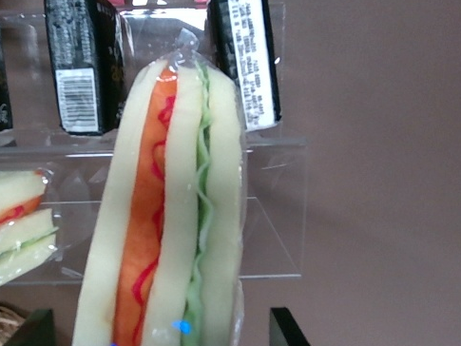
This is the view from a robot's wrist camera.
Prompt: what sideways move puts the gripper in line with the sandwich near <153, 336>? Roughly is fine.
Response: Left by 1 mm.

